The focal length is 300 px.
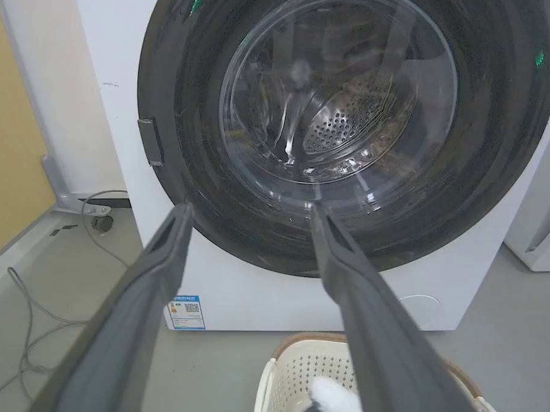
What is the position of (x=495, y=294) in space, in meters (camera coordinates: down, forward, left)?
(0.219, 0.751, -0.541)

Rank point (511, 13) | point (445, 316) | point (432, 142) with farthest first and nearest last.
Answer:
point (445, 316) > point (432, 142) > point (511, 13)

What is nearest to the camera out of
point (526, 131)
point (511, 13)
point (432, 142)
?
point (511, 13)

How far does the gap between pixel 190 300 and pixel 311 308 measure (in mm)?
238

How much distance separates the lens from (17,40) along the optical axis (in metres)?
0.773

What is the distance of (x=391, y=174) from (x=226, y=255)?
0.299 m

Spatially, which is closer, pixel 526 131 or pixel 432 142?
pixel 526 131

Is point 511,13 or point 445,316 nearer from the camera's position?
point 511,13

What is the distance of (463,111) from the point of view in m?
0.377

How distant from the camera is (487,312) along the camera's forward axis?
710 millimetres

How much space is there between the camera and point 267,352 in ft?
2.033

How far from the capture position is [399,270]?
21.09 inches

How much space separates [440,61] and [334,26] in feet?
0.452

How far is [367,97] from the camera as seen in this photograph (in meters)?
0.423

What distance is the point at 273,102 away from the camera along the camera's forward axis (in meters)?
0.417

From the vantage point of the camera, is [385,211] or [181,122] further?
[385,211]

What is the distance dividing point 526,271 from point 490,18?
2.522ft

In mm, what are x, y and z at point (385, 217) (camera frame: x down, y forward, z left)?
(18, 447, -161)

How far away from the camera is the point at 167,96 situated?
34.2 cm

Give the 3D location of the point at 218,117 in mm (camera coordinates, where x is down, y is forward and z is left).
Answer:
(-121, 397, 78)

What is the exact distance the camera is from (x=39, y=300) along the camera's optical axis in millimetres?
738

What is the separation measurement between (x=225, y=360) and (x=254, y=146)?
1.453 ft

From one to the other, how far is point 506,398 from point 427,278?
0.269 meters
